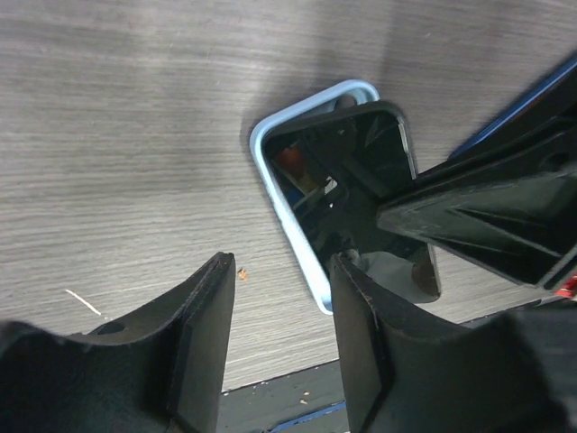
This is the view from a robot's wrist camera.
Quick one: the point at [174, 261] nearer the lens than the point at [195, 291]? no
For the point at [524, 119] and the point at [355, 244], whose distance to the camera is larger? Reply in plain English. From the camera's viewpoint, the farther of the point at [524, 119] and the point at [355, 244] is the point at [355, 244].
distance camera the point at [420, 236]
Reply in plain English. The depth of the point at [420, 236] is 18.2 cm.
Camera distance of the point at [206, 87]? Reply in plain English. Along the camera's viewing axis, the point at [206, 87] is 16.6 cm out.
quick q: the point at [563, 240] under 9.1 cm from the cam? no
